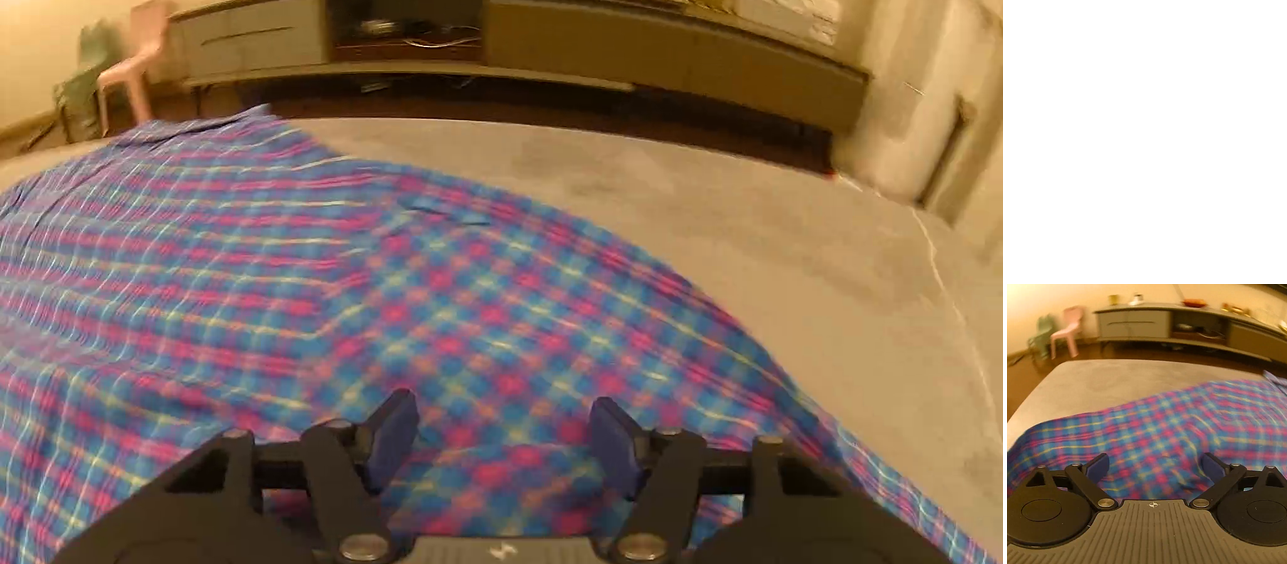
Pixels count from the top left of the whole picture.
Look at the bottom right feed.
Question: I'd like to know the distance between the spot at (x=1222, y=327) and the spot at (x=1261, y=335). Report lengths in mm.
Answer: I'd say 348 mm.

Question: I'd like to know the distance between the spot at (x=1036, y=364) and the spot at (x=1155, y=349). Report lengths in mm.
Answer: I'd say 1382 mm.

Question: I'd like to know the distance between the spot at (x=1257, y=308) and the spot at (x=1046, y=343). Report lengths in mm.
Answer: I'd say 2230 mm.

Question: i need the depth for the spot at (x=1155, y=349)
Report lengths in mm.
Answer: I'd say 1386 mm.

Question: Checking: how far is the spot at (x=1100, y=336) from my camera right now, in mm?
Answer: 1245 mm or so.

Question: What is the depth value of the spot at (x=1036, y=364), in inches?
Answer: The spot at (x=1036, y=364) sits about 58.6 in away.

